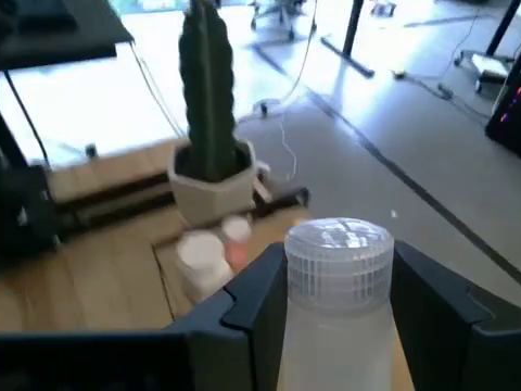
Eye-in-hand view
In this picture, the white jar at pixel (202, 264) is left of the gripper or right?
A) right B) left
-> B)
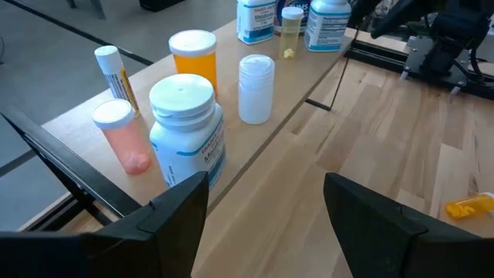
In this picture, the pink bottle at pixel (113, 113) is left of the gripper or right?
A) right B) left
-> B)
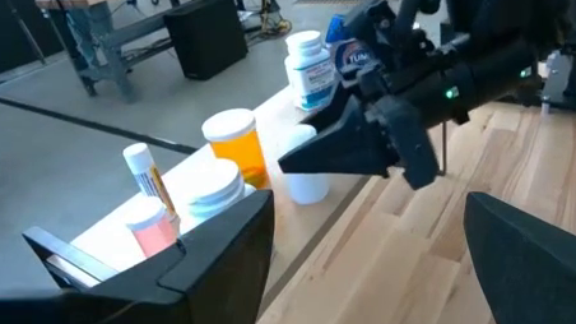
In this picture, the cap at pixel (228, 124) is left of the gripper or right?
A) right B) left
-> B)
